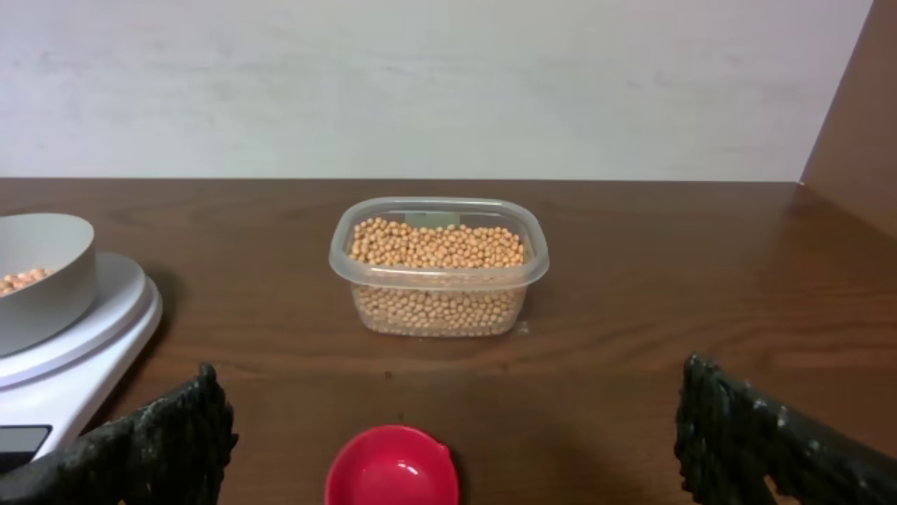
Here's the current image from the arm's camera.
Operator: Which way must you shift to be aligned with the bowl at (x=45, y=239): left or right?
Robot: Left.
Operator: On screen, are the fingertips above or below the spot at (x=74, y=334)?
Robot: Below.
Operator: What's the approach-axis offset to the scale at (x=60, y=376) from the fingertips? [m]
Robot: ~0.143 m.
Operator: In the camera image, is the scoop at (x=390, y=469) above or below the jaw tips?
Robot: Below.
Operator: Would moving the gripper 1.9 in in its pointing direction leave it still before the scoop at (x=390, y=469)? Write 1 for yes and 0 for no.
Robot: 1
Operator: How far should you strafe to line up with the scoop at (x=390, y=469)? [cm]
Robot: Left by 2.9 cm.
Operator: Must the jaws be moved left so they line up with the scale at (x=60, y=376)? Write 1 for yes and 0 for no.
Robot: 1
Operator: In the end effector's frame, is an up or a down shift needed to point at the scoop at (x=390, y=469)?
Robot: Down.
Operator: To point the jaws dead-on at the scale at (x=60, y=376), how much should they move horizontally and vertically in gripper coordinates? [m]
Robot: Left by 0.234 m / down by 0.112 m.
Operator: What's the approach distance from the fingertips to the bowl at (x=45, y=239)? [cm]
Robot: ~22.2 cm.
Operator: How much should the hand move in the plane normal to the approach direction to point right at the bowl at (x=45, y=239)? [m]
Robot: Left by 0.287 m / down by 0.055 m.
